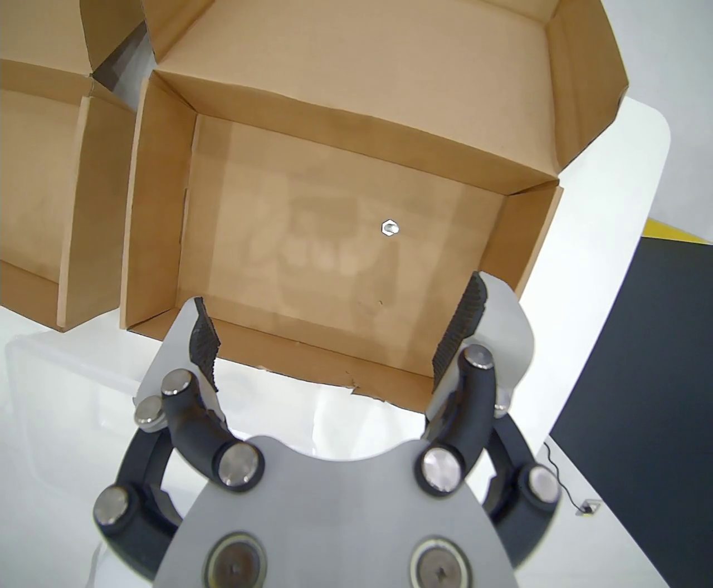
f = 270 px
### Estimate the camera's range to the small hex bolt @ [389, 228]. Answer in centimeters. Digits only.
26.0

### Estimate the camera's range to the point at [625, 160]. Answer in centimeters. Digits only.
23.3

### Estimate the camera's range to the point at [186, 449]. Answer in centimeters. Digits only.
6.4

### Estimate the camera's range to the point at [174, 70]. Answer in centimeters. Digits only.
18.5

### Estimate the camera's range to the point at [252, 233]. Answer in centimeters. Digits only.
27.4

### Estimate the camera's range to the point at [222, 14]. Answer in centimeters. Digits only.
19.7

